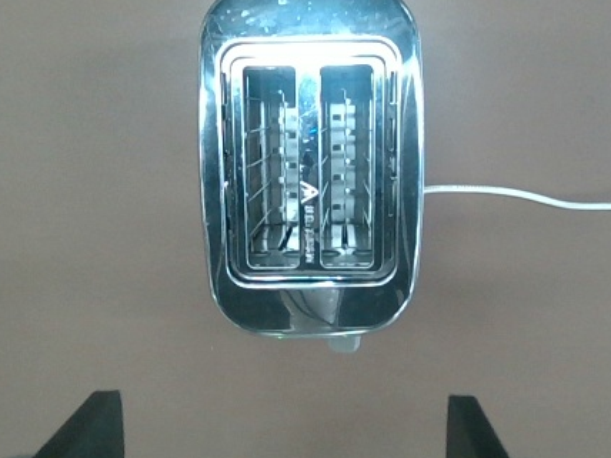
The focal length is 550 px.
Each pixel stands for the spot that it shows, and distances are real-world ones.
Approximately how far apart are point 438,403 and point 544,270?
18.3cm

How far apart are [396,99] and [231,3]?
0.412 ft

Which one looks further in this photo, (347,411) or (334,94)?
(347,411)

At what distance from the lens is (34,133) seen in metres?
0.568

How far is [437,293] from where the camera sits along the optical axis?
0.579 metres

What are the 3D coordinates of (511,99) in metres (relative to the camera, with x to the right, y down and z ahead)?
(0.204, -0.129, 0.533)

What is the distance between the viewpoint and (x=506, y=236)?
0.562 meters

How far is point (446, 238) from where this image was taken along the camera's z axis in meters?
0.566

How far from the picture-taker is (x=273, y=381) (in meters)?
0.609

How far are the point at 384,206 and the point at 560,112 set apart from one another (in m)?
0.266

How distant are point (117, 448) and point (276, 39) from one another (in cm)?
27.6

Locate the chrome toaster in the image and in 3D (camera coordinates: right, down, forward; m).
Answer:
(307, 197), at (0.002, -0.022, 0.381)

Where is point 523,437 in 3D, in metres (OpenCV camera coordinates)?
(0.241, 0.230, 0.606)

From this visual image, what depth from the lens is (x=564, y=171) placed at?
54.5cm

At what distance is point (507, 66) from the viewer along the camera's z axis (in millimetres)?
527

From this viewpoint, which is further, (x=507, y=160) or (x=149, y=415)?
(x=149, y=415)

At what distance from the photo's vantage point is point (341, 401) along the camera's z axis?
61.0cm

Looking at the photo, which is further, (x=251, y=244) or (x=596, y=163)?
(x=596, y=163)
